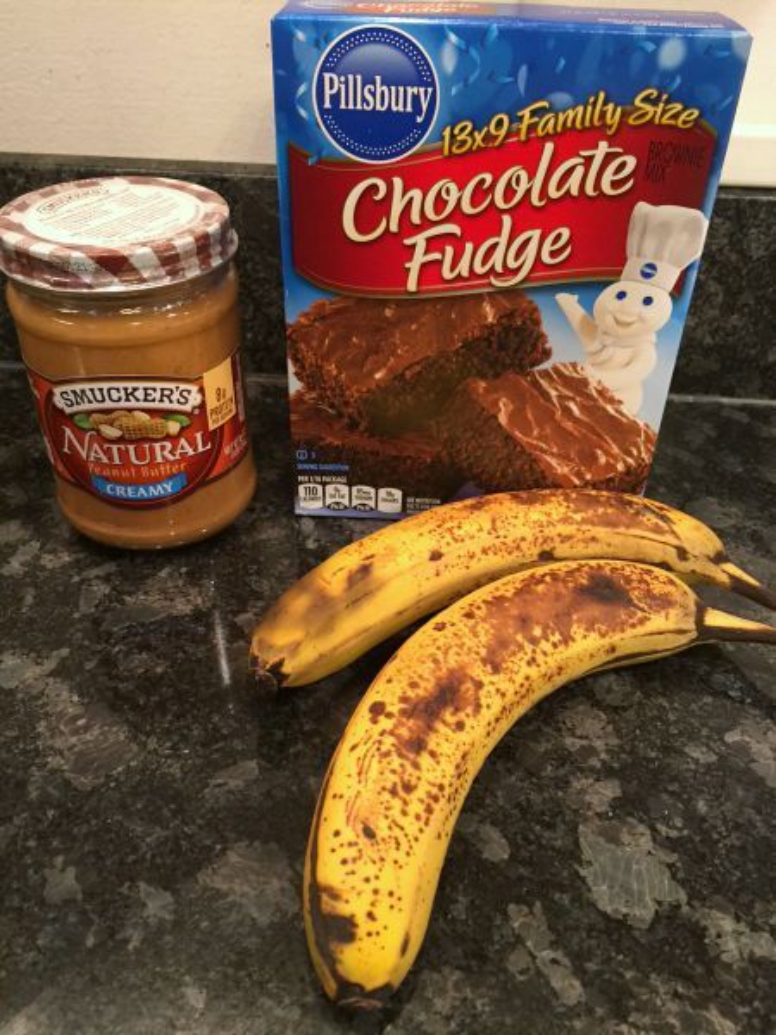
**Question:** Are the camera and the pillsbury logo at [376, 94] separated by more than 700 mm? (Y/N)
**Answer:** N

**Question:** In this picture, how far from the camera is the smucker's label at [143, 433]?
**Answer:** 474 mm

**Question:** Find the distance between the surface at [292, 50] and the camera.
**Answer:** 435 mm

